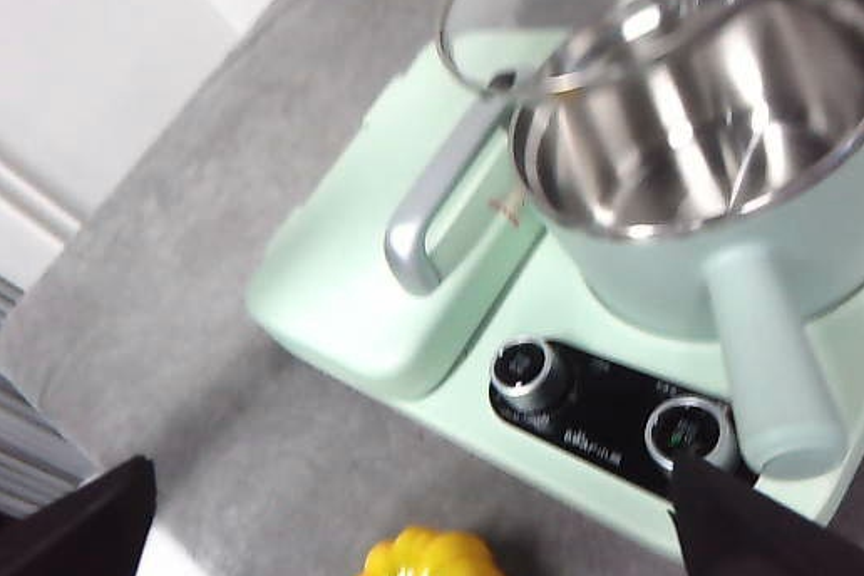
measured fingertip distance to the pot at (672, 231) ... 19.8 cm
